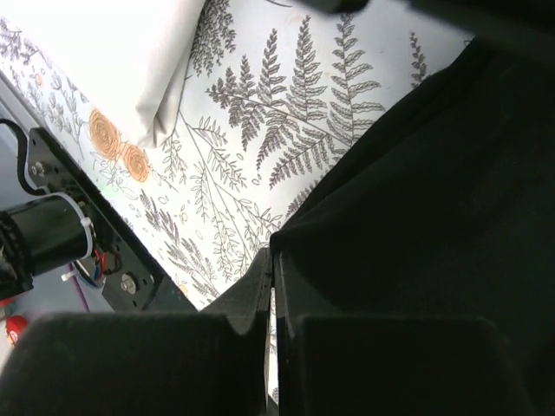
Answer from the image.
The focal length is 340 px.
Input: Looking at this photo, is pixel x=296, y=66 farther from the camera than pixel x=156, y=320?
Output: yes
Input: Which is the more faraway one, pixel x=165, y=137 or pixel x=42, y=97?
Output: pixel x=42, y=97
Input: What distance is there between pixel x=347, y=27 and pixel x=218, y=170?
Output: 10.6 centimetres
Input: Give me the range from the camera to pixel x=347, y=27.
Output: 13.8 centimetres
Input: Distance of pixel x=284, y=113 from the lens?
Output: 16.7 centimetres
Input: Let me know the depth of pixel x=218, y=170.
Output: 20.5 centimetres
